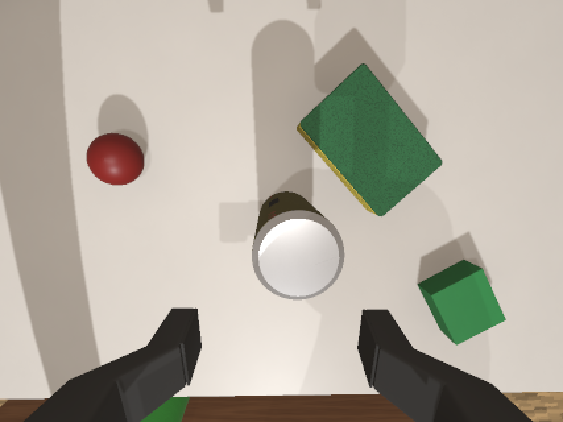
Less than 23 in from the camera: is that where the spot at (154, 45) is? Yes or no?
Yes
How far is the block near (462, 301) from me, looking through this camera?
28.9 cm
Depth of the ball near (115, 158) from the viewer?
24.3 cm
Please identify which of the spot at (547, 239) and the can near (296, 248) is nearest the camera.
The can near (296, 248)
